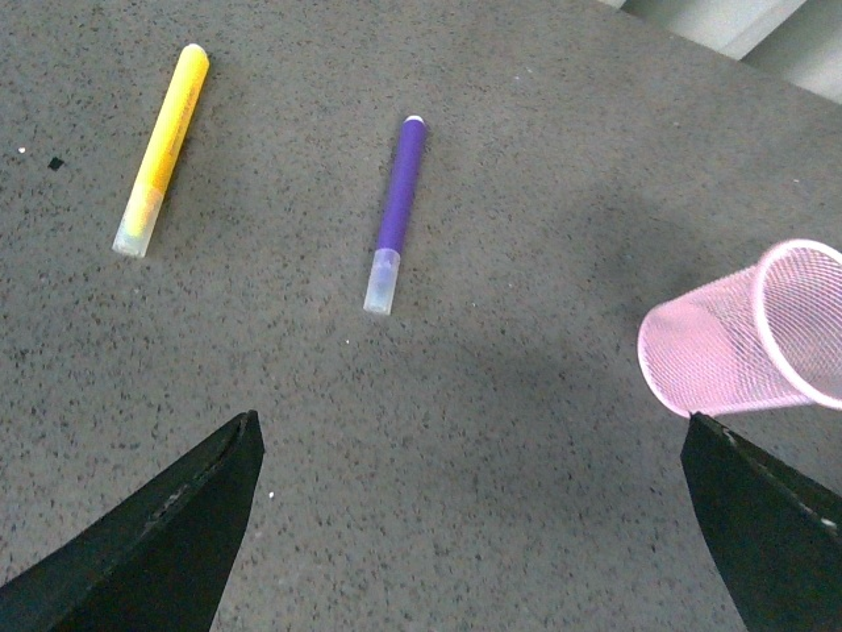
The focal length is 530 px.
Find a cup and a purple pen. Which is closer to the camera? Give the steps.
Cup: pixel (746, 348), depth ≈ 25.8 cm
Purple pen: pixel (397, 212), depth ≈ 30.9 cm
Comparison: 25.8 < 30.9
Closer: cup
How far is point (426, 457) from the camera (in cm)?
27.9
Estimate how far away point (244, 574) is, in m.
0.24
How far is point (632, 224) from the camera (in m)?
0.37
